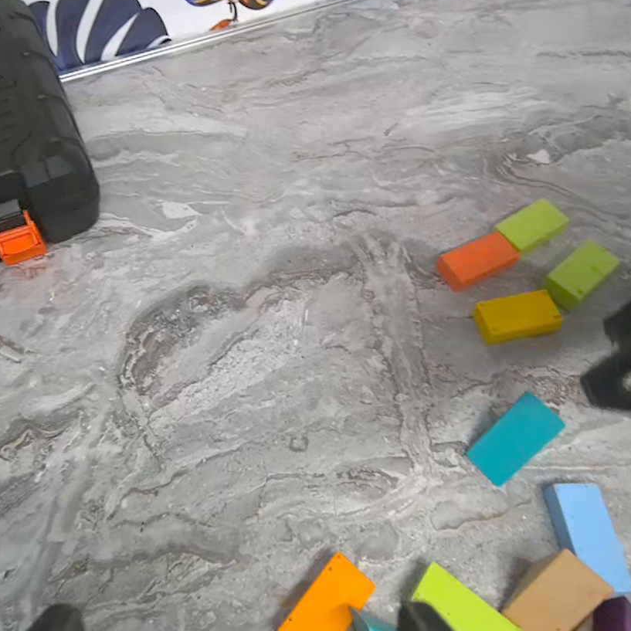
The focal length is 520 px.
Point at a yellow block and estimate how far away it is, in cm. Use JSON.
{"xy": [517, 316], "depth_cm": 39.7}
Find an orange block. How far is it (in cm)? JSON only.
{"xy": [477, 259], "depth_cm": 42.4}
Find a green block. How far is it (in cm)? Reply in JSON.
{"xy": [531, 225], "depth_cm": 43.9}
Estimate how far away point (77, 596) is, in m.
0.319
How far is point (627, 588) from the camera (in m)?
0.303
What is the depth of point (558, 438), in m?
0.362
